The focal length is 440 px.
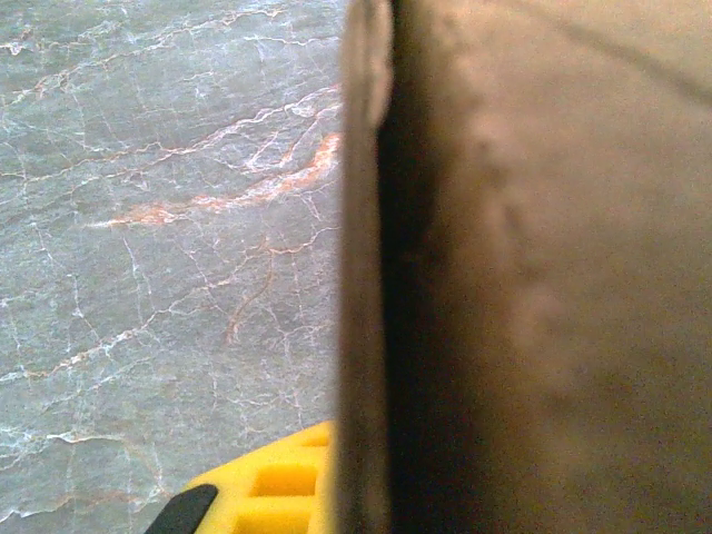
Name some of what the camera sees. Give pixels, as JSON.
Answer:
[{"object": "box", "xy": [534, 279]}]

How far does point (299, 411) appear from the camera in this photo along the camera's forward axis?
147 mm

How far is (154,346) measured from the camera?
0.154 meters

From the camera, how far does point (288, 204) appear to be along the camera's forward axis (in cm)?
18.0

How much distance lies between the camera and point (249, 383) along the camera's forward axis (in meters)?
0.150

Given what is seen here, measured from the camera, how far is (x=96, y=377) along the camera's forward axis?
0.149m

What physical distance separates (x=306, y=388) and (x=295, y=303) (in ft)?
0.103

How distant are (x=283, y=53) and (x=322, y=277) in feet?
0.404

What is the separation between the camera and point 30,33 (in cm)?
21.6

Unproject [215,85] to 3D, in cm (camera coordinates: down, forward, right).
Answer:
(-8.7, 20.6, -6.4)

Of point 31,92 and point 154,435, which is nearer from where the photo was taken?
point 154,435

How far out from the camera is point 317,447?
0.081 m

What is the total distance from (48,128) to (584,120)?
24.4 centimetres

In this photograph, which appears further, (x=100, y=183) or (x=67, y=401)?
(x=100, y=183)

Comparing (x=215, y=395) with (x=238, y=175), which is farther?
(x=238, y=175)

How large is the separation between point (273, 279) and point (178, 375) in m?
0.047

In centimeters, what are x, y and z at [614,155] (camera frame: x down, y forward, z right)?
(-5.1, 19.5, 11.9)

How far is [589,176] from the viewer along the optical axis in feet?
0.622
